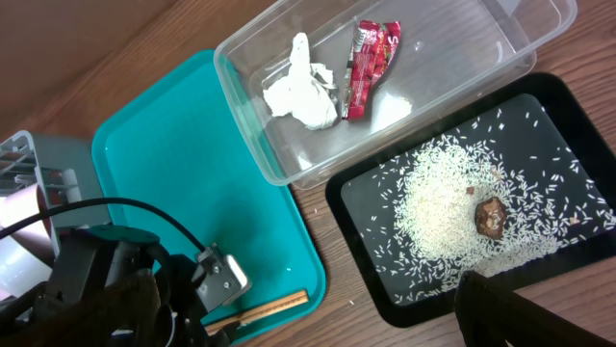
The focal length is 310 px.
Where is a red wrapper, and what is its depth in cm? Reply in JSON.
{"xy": [377, 37], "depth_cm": 37.9}
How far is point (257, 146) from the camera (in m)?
0.35
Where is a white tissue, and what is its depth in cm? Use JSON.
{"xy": [295, 95], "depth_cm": 39.4}
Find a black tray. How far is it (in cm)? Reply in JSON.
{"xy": [546, 90], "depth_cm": 33.1}
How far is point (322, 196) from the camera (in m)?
0.41
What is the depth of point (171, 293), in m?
0.32
